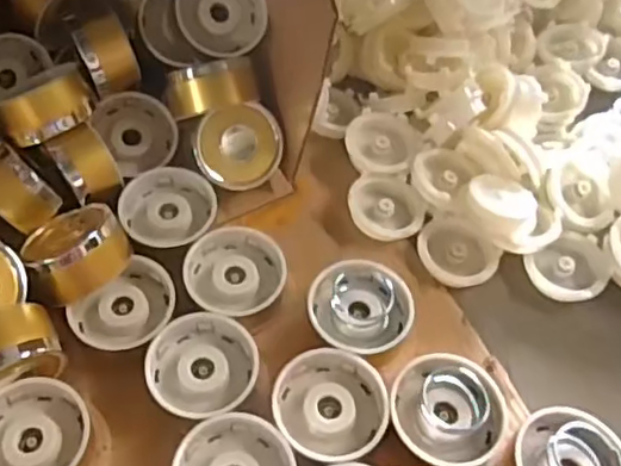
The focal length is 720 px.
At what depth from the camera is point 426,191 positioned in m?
0.544

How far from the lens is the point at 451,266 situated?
540 millimetres

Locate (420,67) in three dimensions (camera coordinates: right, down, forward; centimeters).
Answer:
(8.6, -13.0, 55.9)

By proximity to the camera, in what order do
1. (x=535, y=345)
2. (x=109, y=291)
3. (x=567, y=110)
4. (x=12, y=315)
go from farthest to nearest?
(x=567, y=110) → (x=535, y=345) → (x=109, y=291) → (x=12, y=315)

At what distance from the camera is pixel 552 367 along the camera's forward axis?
1.657 feet

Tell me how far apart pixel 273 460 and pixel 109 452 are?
3.91 inches

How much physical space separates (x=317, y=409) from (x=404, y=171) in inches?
7.98

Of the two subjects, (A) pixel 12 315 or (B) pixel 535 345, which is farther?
(B) pixel 535 345

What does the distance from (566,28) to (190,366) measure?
45.2 cm

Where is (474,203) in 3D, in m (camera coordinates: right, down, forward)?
(0.117, -0.022, 0.519)

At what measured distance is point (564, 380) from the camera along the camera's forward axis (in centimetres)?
49.9

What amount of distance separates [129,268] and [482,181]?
259 mm

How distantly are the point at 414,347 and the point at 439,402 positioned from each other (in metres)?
0.050

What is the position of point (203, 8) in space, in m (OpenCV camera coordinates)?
(-0.077, -0.160, 0.499)

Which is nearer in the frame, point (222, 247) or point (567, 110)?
point (222, 247)

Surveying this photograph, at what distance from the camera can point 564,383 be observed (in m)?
0.498

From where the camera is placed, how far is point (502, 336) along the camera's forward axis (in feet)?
1.692

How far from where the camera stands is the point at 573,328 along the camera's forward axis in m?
0.524

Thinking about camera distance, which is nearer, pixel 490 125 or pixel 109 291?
pixel 109 291

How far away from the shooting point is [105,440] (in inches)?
17.41

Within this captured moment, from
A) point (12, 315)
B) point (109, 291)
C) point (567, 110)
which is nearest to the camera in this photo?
point (12, 315)

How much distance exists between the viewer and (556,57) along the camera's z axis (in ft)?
2.092

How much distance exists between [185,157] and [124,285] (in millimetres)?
112
